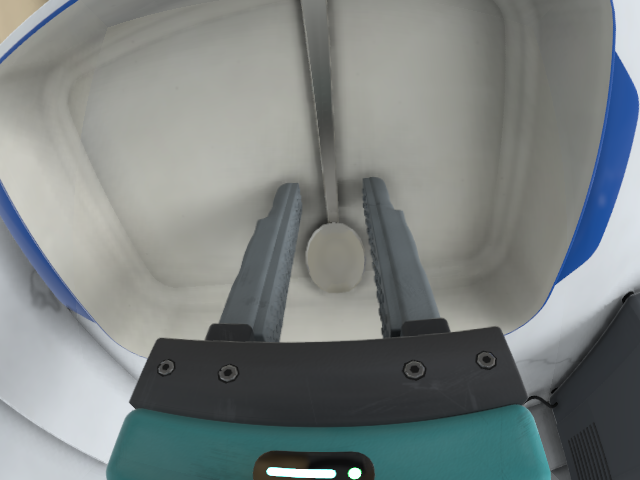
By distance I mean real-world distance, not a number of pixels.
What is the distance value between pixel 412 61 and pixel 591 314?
0.35 m

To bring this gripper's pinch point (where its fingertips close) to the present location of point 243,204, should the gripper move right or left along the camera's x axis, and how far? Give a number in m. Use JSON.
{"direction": "left", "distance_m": 0.051}

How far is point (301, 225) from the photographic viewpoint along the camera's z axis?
7.46 inches

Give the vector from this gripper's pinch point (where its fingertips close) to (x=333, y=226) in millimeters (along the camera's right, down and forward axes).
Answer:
(2, 17, 14)

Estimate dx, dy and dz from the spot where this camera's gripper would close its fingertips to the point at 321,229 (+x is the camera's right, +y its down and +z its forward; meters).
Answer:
(-0.005, 0.018, 0.015)

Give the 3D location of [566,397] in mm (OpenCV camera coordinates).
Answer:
(388, 248, 343)

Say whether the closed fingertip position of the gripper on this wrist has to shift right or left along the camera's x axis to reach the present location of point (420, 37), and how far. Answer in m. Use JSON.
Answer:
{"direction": "right", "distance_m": 0.041}

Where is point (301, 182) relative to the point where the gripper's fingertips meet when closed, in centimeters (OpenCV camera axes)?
(-1.6, -0.7, 0.5)

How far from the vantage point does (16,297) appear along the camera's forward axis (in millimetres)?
203

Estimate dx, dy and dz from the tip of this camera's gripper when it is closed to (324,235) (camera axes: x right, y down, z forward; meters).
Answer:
(-0.004, 0.022, 0.021)

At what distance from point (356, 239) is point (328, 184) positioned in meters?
0.04

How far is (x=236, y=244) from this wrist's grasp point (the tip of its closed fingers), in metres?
0.07

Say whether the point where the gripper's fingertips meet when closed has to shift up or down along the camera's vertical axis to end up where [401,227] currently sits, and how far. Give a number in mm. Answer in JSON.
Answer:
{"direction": "down", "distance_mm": 20}

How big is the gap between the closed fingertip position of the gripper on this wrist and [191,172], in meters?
0.08

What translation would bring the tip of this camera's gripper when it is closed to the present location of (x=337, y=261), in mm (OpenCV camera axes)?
(5, 38, 38)

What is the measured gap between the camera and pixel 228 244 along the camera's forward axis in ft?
0.66

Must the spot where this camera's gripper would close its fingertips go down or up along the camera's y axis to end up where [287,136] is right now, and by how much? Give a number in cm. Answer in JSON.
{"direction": "up", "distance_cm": 2.9}

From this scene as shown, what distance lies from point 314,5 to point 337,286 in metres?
0.17

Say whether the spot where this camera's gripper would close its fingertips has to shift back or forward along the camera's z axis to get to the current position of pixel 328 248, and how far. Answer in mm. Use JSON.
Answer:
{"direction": "forward", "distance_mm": 31}

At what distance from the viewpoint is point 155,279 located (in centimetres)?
22.4
